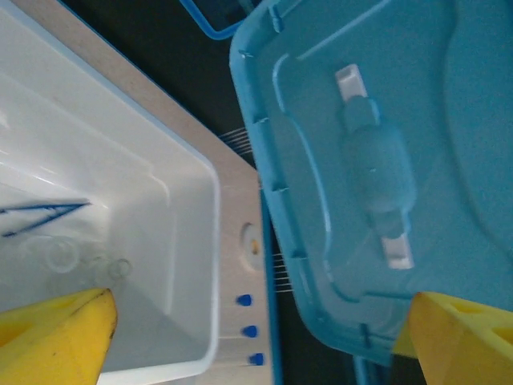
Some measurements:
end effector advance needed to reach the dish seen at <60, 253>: 21.4 centimeters.
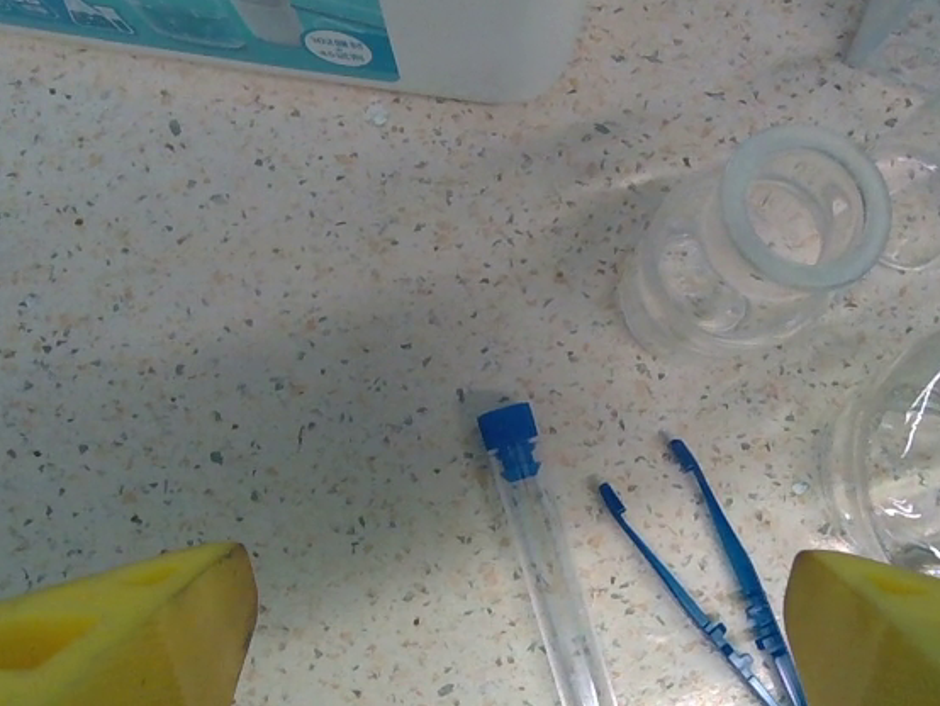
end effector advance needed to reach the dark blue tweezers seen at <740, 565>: 7.0 centimeters.
